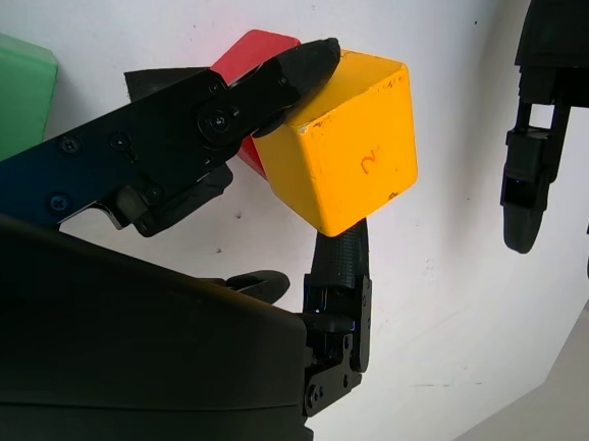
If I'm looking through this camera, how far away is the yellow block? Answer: 13.4 cm
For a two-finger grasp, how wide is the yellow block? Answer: 6.0 cm
